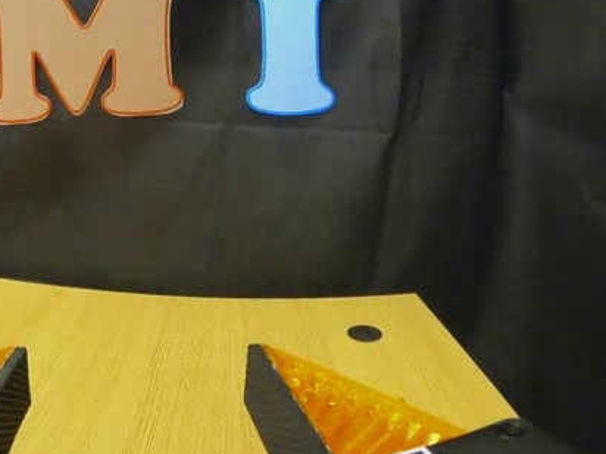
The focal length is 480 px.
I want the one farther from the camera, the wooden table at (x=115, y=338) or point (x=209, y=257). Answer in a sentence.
Of the wooden table at (x=115, y=338) and point (x=209, y=257), the one farther from the camera is point (x=209, y=257).
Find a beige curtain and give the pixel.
I can't find the beige curtain in this picture.
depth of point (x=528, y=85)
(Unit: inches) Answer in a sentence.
Point (x=528, y=85) has a depth from the camera of 38.1 in.
